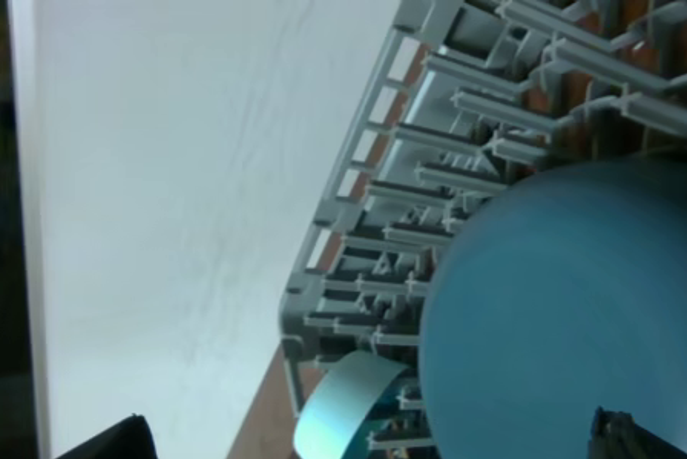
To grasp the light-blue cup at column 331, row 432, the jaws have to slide left.
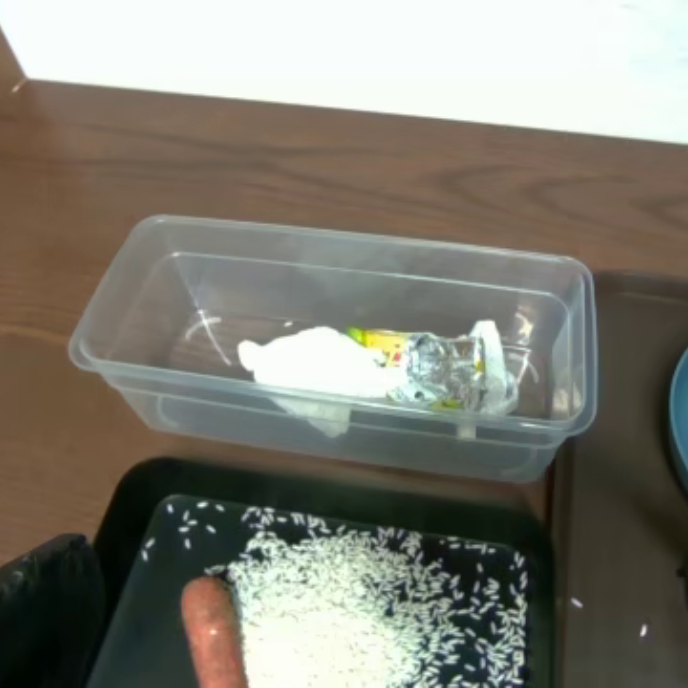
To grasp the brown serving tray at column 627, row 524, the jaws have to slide right.
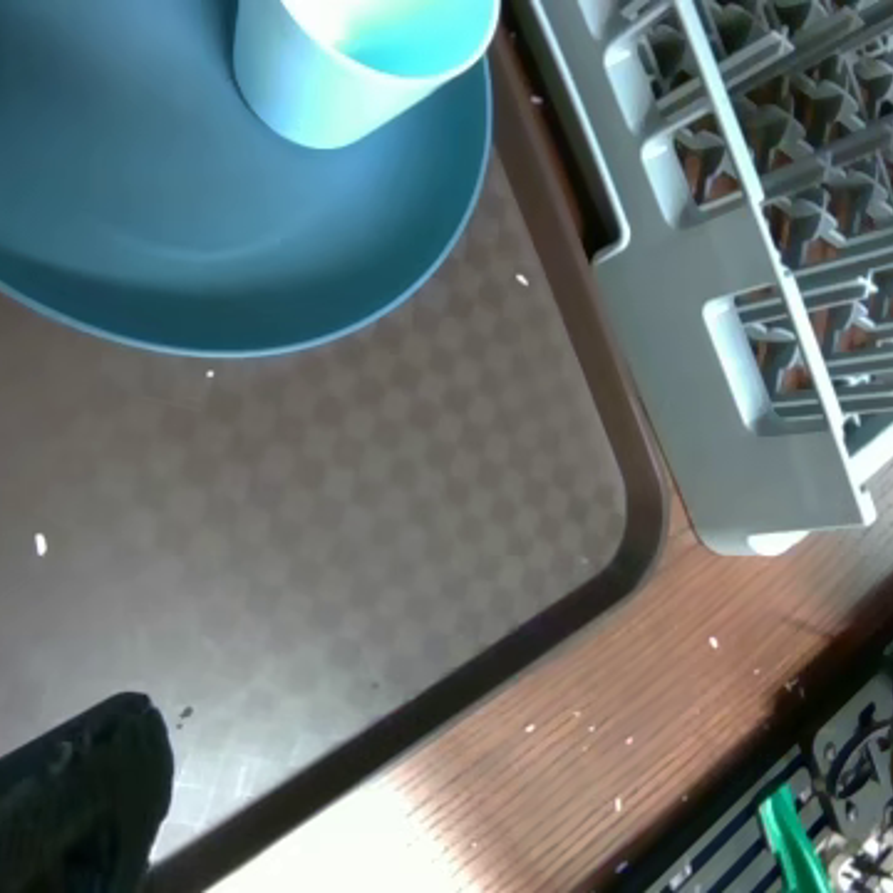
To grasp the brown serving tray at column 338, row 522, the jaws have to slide left.
